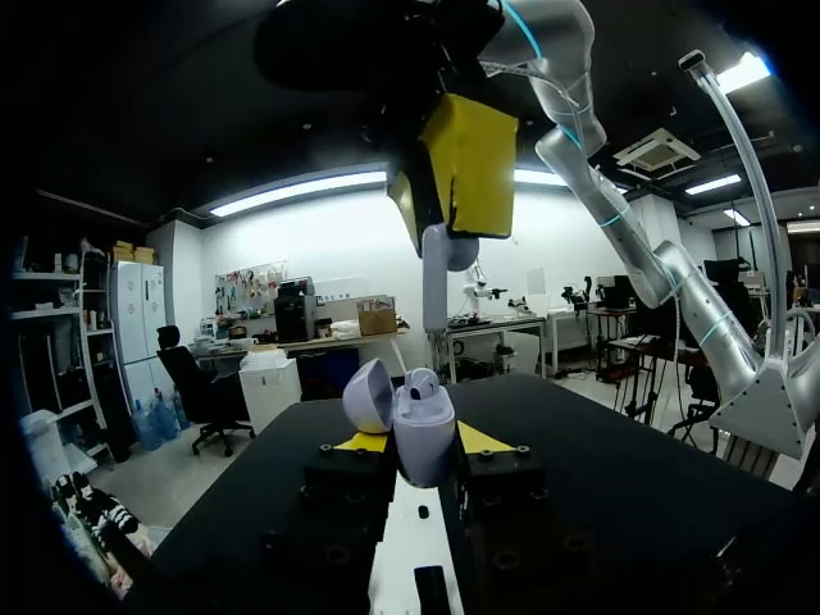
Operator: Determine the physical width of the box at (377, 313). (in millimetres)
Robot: 332 mm
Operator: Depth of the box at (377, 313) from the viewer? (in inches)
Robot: 96.5 in
